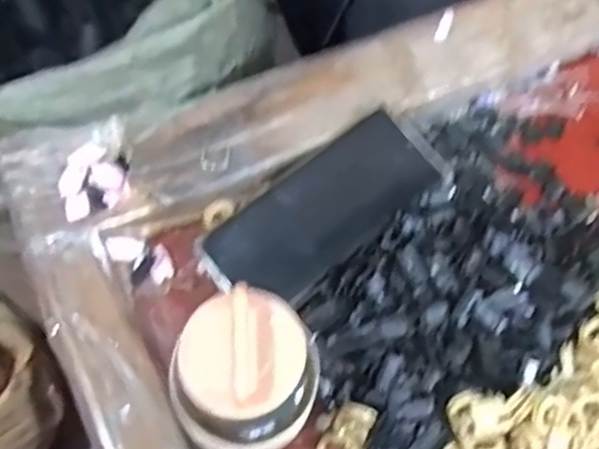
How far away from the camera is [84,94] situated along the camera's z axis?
1.699 feet

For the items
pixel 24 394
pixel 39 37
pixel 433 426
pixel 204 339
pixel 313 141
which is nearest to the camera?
pixel 204 339

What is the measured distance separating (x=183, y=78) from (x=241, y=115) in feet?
0.29

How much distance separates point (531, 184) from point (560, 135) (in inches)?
2.19

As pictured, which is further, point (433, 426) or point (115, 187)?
point (115, 187)

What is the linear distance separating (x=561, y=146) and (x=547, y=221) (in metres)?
0.08

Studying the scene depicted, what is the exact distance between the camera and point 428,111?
19.30 inches

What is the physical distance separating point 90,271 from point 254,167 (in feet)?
0.41

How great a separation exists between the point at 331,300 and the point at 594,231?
20.0cm

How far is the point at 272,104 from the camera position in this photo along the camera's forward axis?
1.575ft

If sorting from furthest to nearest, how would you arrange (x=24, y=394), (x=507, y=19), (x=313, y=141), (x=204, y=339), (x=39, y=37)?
(x=24, y=394), (x=39, y=37), (x=507, y=19), (x=313, y=141), (x=204, y=339)

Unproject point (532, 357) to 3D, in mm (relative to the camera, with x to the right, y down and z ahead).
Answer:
(146, 83, 423)

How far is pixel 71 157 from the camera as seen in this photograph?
46.6cm

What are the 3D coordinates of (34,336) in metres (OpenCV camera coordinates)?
(-0.348, 0.148, 0.908)

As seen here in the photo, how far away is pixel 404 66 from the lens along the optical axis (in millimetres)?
494

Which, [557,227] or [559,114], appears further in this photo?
[559,114]

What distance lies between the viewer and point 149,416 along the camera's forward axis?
401mm

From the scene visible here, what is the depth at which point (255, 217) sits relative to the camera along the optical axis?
17.86 inches

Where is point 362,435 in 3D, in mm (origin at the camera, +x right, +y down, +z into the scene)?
(38, 127, 410)

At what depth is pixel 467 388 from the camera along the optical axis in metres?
0.41

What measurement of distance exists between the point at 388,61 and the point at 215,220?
174 millimetres

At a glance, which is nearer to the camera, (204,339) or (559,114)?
(204,339)

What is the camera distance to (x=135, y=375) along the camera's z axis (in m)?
0.41
